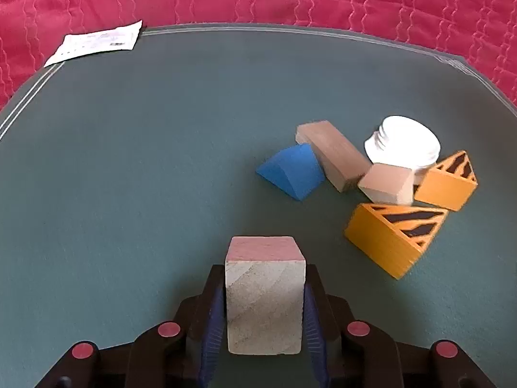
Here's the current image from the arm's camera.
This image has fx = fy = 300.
1. Which way along the image's horizontal axis does the pale wooden cube near x=265, y=303 need to go to meet the small plain wooden block near x=387, y=183? Reply with left or right.
right
2. Horizontally in the photo, is the path from the green worktop near x=97, y=194 to the blue wedge near x=294, y=170 to the right or to the left?
right
3. To get the pale wooden cube near x=265, y=303 onto the long plain wooden block near x=332, y=155, is the required image direction down or up?
up
4. I'm curious, is the blue wedge near x=294, y=170 wider than 2 inches? (Y/N)
N
5. Is the pale wooden cube near x=265, y=303 farther from the camera or closer to it than the small plain wooden block near x=387, y=183?
closer
